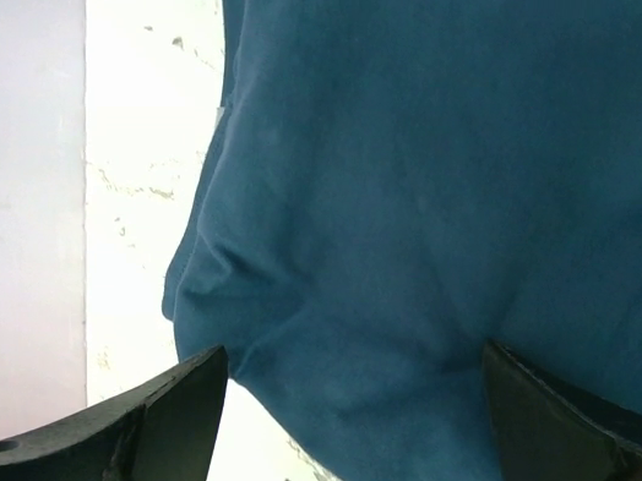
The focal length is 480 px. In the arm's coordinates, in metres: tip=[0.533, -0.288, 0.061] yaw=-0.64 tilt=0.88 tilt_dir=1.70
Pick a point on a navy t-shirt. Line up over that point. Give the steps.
Navy t-shirt: at (438, 176)
Going straight down, the gripper lands at: (386, 338)
Offset right in the image ≈ 0.014 m
Offset up in the image ≈ 0.053 m
Image right, in the arm's axes = (cos(yaw), sin(yaw)) = (cos(-0.64), sin(-0.64)) = (0.802, -0.597)
Image up, in the arm's axes = (-sin(yaw), cos(yaw)) = (0.597, 0.802)
Move = offset right × image right + offset up × image up = 0.014 × (0.802, -0.597) + 0.053 × (0.597, 0.802) = (0.043, 0.034) m
Goal = tip + move = (0.533, -0.288) + (0.043, 0.034) = (0.576, -0.254) m
Length of the move = √(0.043² + 0.034²) = 0.055 m
Lined up to begin with (within 0.02 m)? 0.055 ≥ 0.02, so no
